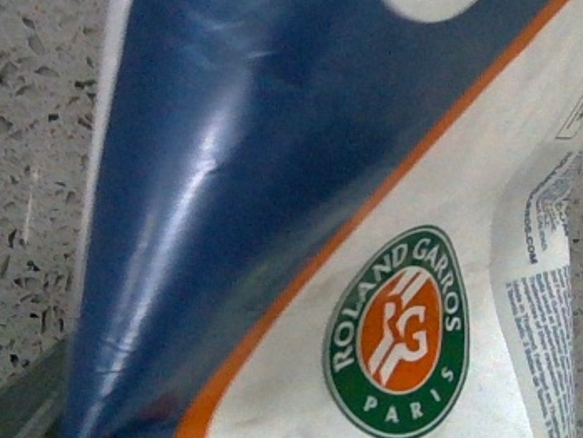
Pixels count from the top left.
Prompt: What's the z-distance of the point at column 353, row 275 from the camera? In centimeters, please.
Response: Approximately 8 cm

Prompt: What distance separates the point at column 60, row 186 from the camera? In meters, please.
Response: Approximately 0.11 m

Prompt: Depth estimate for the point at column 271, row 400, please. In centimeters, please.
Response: Approximately 8 cm

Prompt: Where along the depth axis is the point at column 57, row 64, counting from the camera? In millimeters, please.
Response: Approximately 108 mm

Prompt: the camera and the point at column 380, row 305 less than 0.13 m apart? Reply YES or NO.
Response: YES

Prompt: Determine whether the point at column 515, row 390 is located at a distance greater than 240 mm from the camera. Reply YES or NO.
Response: NO

